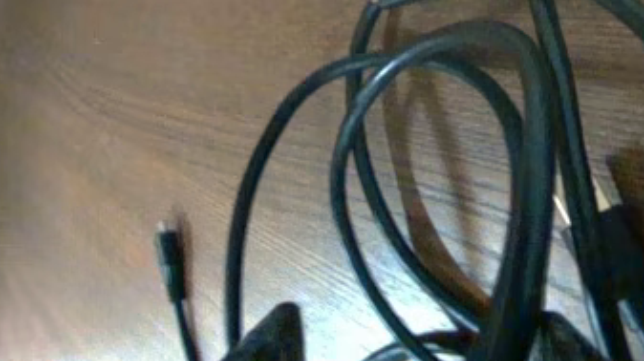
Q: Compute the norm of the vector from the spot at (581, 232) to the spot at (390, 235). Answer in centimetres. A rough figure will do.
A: 8 cm
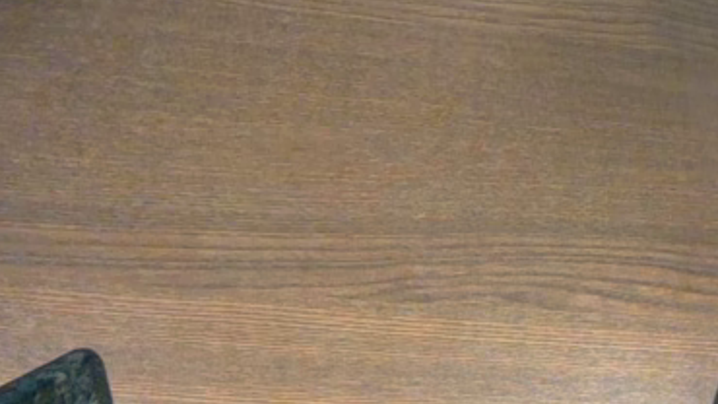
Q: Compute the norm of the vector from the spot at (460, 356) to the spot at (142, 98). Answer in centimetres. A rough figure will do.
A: 24 cm
